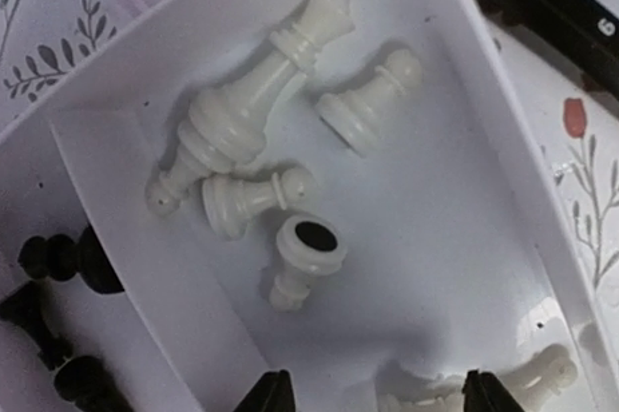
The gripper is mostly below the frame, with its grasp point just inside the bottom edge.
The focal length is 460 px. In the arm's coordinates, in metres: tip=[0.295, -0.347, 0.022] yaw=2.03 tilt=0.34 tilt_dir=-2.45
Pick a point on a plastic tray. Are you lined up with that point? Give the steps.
Plastic tray: pixel (459, 281)
Going straight down, the gripper lands at: (384, 354)
Offset right in the picture: about 0.018 m
Offset up in the picture: about 0.021 m
Picture right, in the arm's axes = (cos(yaw), sin(yaw)) = (cos(2.03), sin(2.03)) = (-0.443, 0.896)
Picture up, in the arm's axes = (-sin(yaw), cos(yaw)) = (-0.896, -0.443)
Move = offset right * picture right + offset up * picture up = 0.018 * (-0.443, 0.896) + 0.021 * (-0.896, -0.443) = (-0.027, 0.007) m
Target = tip + move = (0.295, -0.347) + (-0.027, 0.007) = (0.268, -0.340) m
Distance to move = sqrt((-0.027)^2 + 0.007^2) = 0.028 m
Lined up (within 0.02 m)? 0.028 >= 0.02, so no
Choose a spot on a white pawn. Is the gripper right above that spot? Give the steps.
White pawn: pixel (356, 114)
Going straight down, the gripper lands at: (384, 354)
Offset right in the picture: about -0.006 m
Offset up in the picture: about 0.061 m
Picture right, in the arm's axes = (cos(yaw), sin(yaw)) = (cos(2.03), sin(2.03)) = (-0.443, 0.896)
Picture up, in the arm's axes = (-sin(yaw), cos(yaw)) = (-0.896, -0.443)
Move = offset right * picture right + offset up * picture up = -0.006 * (-0.443, 0.896) + 0.061 * (-0.896, -0.443) = (-0.052, -0.032) m
Target = tip + move = (0.295, -0.347) + (-0.052, -0.032) = (0.243, -0.379) m
Distance to move = sqrt((-0.052)^2 + (-0.032)^2) = 0.061 m
Lined up (within 0.02 m)? 0.061 >= 0.02, so no
